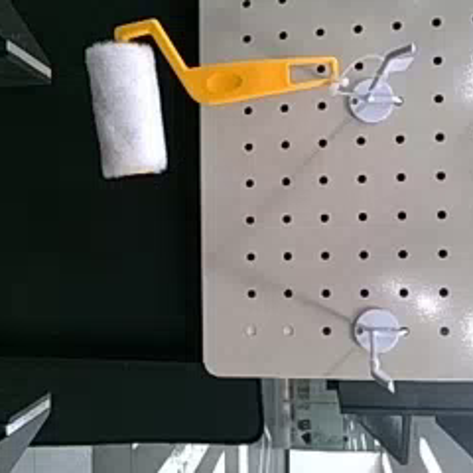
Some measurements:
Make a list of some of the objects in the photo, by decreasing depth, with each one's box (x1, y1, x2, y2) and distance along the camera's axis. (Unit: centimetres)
- white hook: [329, 43, 416, 124], 31.9 cm
- white hook: [353, 309, 408, 392], 31.7 cm
- yellow paint roller: [87, 20, 339, 177], 25.8 cm

